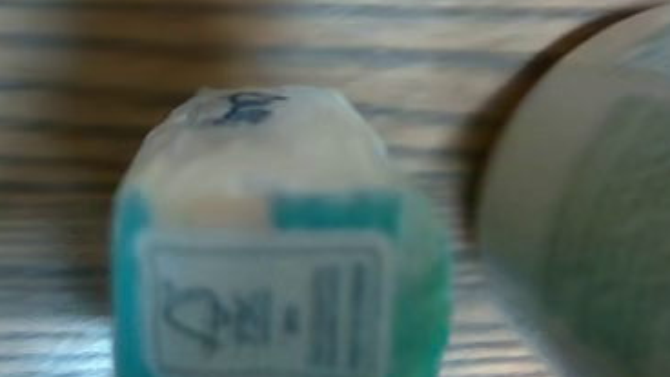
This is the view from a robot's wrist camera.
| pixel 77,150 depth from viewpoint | 3.4 inches |
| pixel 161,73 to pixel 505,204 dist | 2.3 inches |
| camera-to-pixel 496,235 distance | 4.0 inches |
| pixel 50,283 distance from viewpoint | 3.7 inches |
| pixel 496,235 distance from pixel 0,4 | 3.3 inches |
